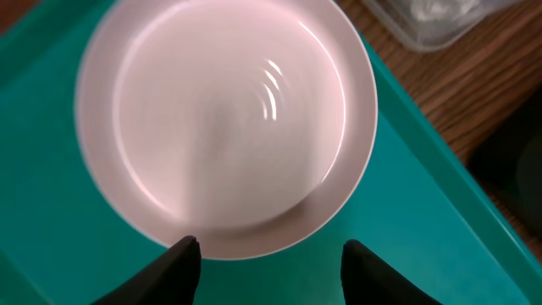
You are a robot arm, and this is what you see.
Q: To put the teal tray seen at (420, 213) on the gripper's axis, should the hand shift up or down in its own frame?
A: Down
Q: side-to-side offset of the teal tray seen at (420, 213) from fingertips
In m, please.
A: Right: 0.106 metres
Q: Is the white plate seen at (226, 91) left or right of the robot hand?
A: Left
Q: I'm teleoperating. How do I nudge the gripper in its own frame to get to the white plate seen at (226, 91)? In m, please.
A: Left: 0.029 metres / up: 0.028 metres / forward: 0.111 metres
